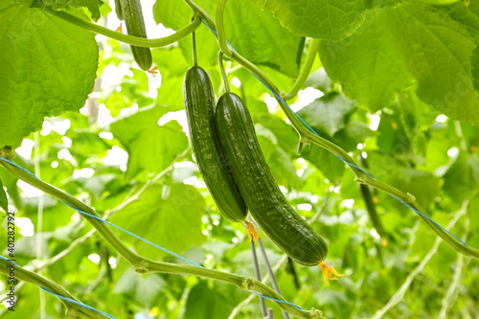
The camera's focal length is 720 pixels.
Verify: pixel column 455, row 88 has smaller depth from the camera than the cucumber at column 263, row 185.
No.
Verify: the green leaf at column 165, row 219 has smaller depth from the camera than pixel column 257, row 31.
No.
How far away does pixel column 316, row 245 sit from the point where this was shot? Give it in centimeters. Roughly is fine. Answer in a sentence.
The distance from the camera to pixel column 316, row 245 is 59 centimeters.
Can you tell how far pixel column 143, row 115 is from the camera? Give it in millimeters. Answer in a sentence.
The distance between the lens and pixel column 143, row 115 is 980 millimeters.
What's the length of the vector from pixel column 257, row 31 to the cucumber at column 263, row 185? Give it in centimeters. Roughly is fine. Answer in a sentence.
The real-world distance between pixel column 257, row 31 and the cucumber at column 263, row 185 is approximately 22 centimeters.
